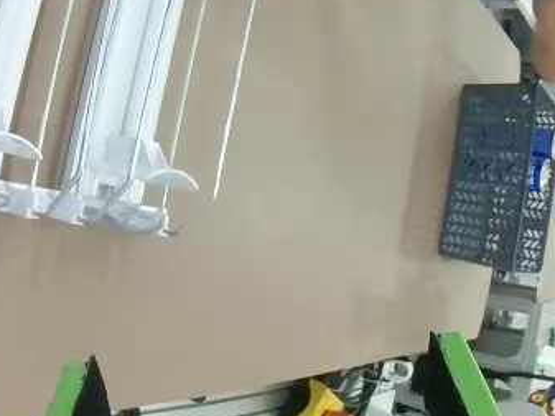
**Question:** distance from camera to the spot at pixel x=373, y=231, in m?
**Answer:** 0.731 metres.

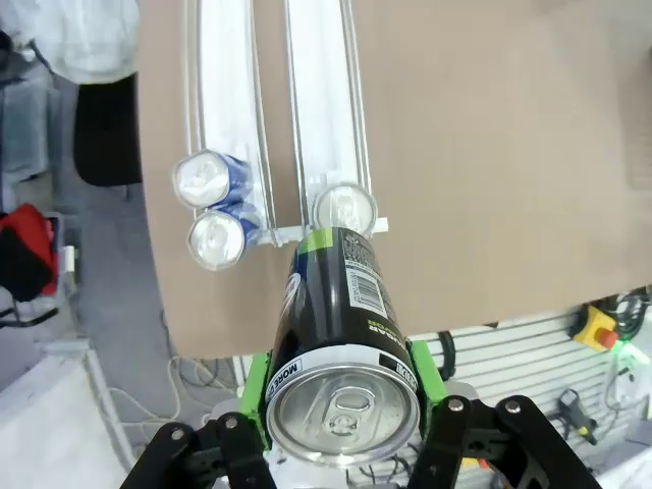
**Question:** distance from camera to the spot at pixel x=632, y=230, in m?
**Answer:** 0.487 metres.

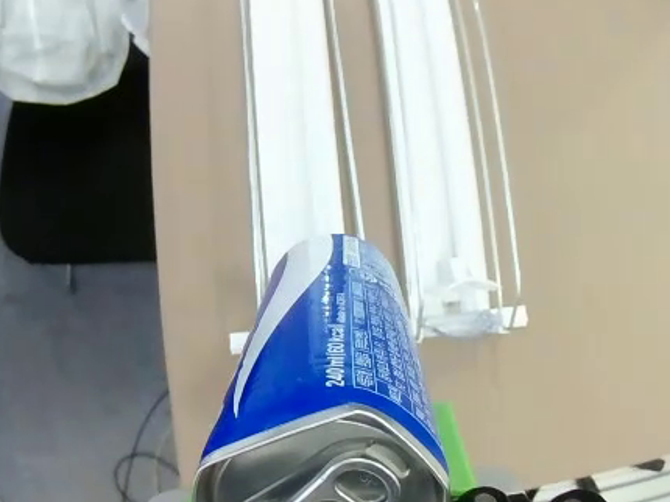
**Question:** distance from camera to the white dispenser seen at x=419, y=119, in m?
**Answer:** 0.469 metres.

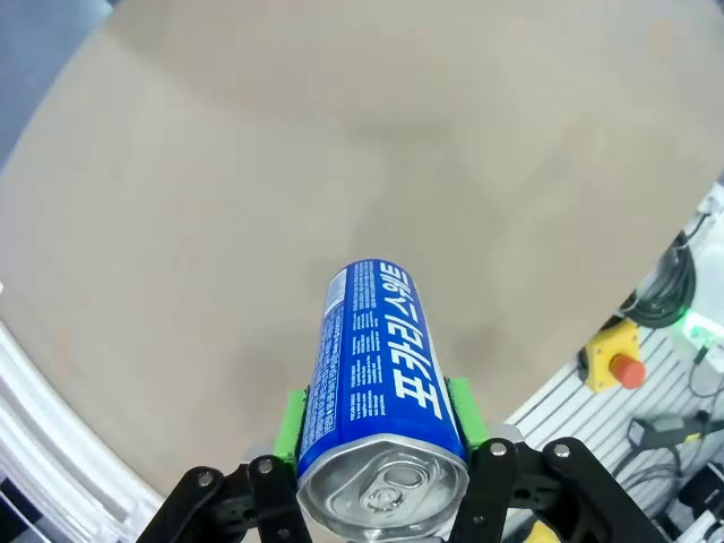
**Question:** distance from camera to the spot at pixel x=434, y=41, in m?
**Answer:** 0.312 metres.

